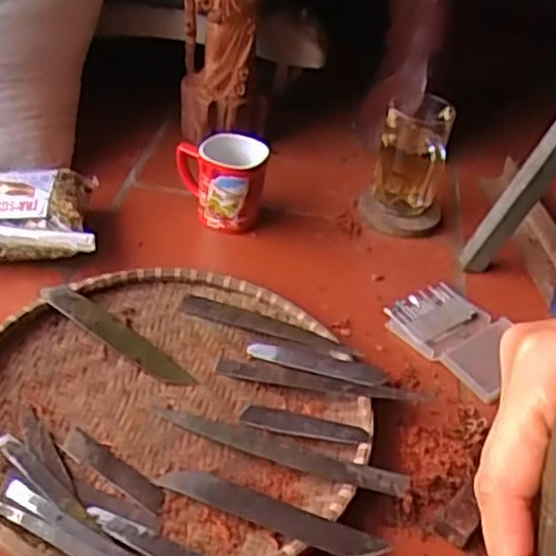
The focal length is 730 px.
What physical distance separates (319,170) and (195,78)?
0.687ft

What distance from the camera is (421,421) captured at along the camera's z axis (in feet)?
2.141

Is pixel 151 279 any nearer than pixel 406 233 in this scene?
Yes

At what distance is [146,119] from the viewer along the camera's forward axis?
105.6 cm

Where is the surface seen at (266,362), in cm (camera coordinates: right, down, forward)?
(-1.1, 7.8, 68.2)

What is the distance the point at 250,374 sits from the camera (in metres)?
0.665

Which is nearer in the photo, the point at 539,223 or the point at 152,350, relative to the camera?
the point at 152,350

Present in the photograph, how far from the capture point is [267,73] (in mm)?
1087

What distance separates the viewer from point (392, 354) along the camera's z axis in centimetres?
72.0

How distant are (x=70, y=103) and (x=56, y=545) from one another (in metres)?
0.575

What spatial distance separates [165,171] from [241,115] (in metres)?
0.129

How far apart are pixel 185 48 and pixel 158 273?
402mm

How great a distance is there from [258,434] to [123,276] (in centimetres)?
23.3

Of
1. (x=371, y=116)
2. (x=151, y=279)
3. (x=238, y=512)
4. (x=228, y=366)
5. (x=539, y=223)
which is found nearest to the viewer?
(x=238, y=512)

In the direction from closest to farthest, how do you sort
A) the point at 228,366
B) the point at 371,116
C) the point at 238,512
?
1. the point at 238,512
2. the point at 228,366
3. the point at 371,116

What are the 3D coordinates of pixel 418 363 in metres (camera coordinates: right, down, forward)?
(0.134, 0.082, 0.711)

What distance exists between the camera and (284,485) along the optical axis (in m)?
0.584

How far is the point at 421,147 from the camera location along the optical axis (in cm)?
83.8

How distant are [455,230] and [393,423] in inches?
12.97

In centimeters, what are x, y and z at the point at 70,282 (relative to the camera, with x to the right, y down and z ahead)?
(-21.0, 0.5, 73.2)

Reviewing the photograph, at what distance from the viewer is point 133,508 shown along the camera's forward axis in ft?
1.806

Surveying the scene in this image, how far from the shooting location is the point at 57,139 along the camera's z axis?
88.3 centimetres

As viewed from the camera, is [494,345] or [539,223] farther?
[539,223]
